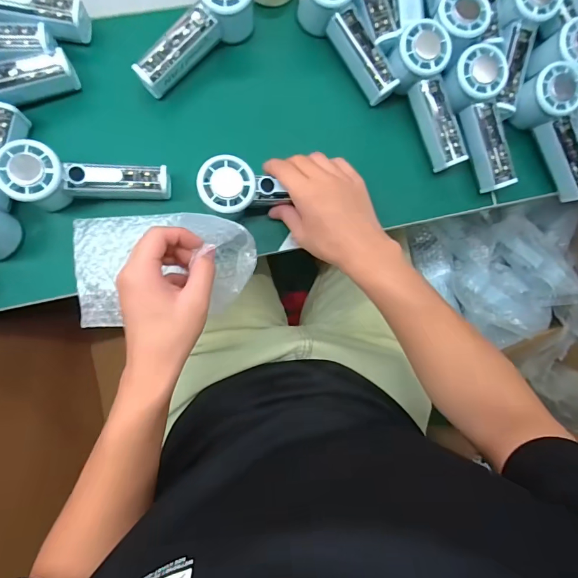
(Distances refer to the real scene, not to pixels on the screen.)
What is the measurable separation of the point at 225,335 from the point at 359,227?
0.236m

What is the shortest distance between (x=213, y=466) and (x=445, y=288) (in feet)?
2.002

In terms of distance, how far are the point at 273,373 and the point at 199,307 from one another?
0.161m

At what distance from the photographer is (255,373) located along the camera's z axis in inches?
17.56

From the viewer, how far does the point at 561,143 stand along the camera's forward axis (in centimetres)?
43.5

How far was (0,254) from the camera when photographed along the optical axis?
1.317 ft

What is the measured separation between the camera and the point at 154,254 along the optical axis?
30.5cm

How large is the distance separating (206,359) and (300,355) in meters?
0.119

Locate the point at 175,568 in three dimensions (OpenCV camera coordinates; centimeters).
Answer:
(-6.3, 15.6, 20.8)

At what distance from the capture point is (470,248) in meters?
0.736

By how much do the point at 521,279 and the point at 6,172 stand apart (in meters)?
0.852

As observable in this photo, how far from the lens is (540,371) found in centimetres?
89.0

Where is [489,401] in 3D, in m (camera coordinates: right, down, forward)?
(0.191, 0.107, 0.356)

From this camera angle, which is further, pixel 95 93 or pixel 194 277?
pixel 95 93

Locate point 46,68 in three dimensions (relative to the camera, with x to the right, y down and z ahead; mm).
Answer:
(-247, -225, 381)

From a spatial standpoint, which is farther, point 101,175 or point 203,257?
point 101,175

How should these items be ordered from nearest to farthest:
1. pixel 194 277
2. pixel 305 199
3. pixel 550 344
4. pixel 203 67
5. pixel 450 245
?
pixel 194 277, pixel 305 199, pixel 203 67, pixel 450 245, pixel 550 344

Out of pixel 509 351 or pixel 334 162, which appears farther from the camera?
pixel 509 351

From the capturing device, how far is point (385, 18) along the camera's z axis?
419 mm

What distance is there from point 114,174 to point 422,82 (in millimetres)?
346

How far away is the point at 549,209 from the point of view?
2.427 ft

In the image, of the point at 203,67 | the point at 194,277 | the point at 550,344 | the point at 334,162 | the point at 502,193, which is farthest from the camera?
the point at 550,344

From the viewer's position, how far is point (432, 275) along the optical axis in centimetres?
75.9
